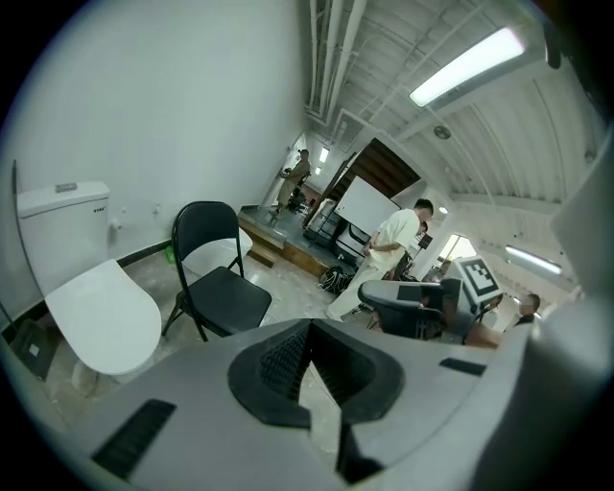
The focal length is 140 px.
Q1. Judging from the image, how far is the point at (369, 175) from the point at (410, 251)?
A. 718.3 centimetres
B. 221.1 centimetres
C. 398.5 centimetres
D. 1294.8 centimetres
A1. B

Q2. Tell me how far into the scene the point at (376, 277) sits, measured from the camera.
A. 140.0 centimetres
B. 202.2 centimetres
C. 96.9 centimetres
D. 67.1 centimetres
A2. A

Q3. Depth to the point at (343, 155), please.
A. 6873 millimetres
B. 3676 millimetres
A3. B

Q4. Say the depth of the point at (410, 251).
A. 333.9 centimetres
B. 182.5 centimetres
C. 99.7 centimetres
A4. A

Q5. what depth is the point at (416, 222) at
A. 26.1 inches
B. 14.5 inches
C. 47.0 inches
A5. C

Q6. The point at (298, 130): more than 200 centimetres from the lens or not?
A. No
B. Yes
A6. B

